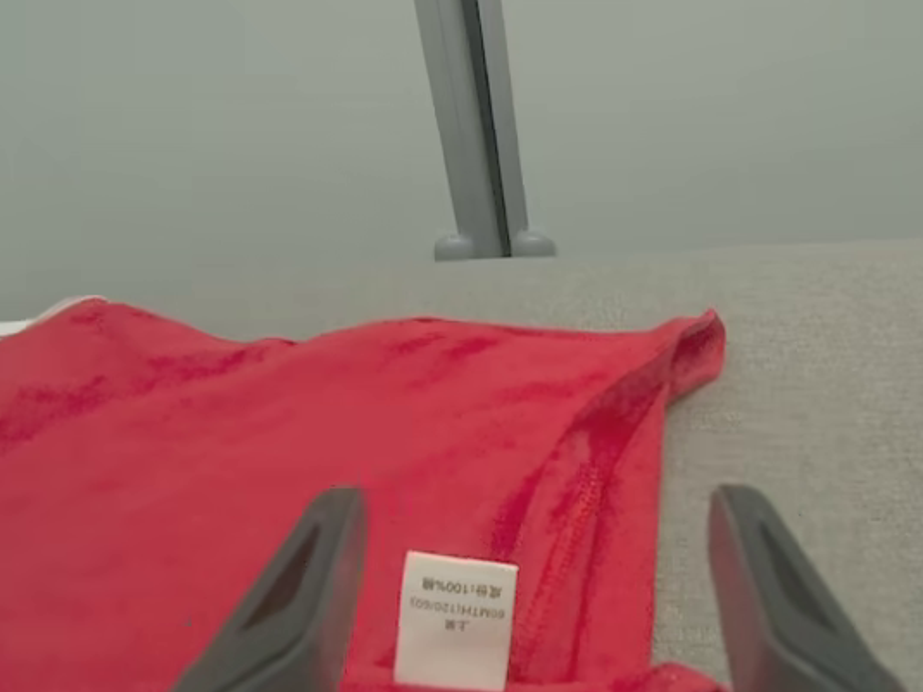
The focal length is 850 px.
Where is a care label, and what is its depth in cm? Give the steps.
Position in the image: (454, 620)
Endpoints: (448, 690), (461, 557)
Apparent span = √((461 − 448)² + (690 − 557)²) = 134 px
Physical span ≈ 3.2 cm
Distance from the camera = focal length × physical span ÷ apparent span = 850 × 3.2 ÷ 134 = 20.3 cm
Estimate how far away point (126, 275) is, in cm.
86.2
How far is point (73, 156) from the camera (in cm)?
79.4
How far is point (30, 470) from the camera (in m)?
0.311
